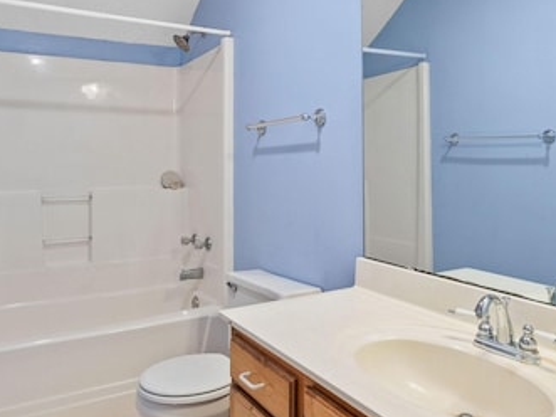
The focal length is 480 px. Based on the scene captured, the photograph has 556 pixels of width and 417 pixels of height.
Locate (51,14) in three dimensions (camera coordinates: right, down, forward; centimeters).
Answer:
(-135, -115, 268)

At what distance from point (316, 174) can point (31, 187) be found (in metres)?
1.88

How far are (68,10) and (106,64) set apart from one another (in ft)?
2.91

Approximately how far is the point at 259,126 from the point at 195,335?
3.63 ft

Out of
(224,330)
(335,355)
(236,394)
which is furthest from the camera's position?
(224,330)

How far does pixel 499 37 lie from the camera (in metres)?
1.29

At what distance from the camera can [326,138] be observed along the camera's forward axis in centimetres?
187

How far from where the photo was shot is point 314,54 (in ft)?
6.22

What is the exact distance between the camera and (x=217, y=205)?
2.72 m

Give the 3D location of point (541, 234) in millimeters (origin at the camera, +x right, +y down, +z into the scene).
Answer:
(654, 59, 1238)

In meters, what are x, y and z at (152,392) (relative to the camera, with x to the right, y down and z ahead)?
(-0.47, 0.67, 1.81)

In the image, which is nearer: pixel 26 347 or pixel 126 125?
pixel 26 347

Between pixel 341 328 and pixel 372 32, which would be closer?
pixel 341 328

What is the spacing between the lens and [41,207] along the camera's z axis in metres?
2.82

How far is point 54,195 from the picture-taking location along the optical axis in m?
2.88

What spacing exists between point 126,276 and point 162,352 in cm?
80

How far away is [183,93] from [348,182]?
1.79m

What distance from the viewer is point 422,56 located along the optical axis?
58.7 inches

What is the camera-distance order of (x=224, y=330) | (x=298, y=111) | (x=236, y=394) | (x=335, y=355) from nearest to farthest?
(x=335, y=355)
(x=236, y=394)
(x=298, y=111)
(x=224, y=330)

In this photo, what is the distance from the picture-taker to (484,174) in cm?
136

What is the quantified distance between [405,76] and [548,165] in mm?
533

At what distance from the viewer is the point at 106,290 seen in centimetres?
299

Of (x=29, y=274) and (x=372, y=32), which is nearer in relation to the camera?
(x=372, y=32)
